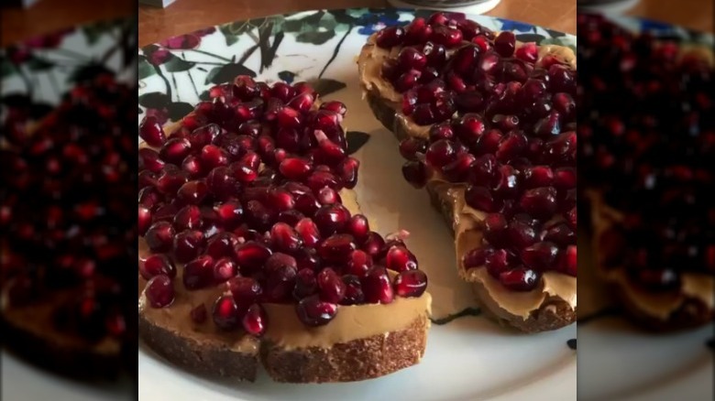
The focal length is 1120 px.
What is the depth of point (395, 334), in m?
0.308
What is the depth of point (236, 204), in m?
0.337
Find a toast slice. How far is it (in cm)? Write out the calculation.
Pixel: (467, 221)
Edges: (368, 39), (544, 328)
Apparent size = √((544 - 368)² + (328 - 39)²) = 338 px
True size ≈ 10.2 cm
Depth = focal length · true size / apparent size = 1120 · 10.2 / 338 = 33.8 cm
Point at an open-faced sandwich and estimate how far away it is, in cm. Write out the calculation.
Pixel: (489, 156)
Edges: (432, 16), (561, 326)
Apparent size = √((561 - 432)² + (326 - 16)²) = 336 px
True size ≈ 10.8 cm
Depth = focal length · true size / apparent size = 1120 · 10.8 / 336 = 36.0 cm
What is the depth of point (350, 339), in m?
0.304
